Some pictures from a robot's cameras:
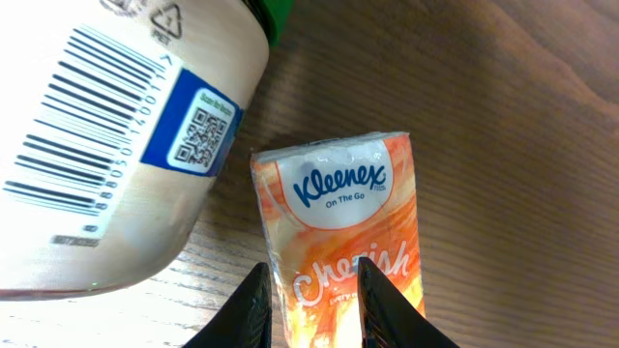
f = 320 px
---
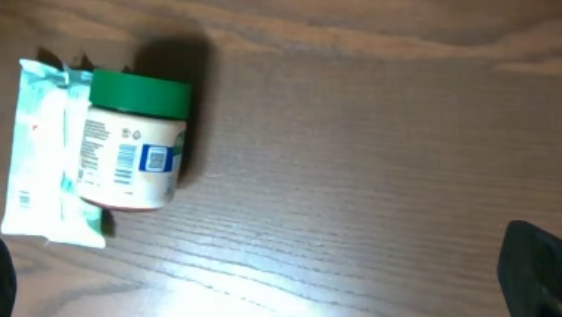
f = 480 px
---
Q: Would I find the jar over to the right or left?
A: left
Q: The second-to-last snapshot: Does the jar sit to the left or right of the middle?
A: left
